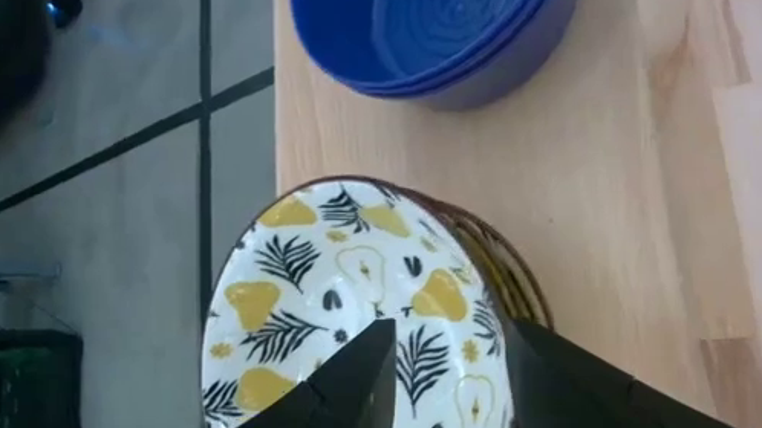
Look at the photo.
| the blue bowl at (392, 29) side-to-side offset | Left by 0.7 in. |
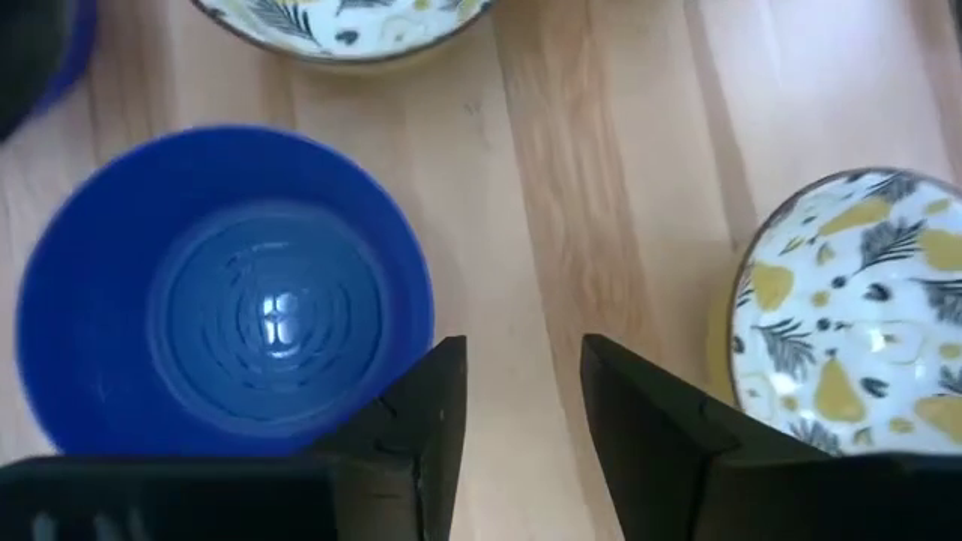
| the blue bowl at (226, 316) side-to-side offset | Left by 4.4 in. |
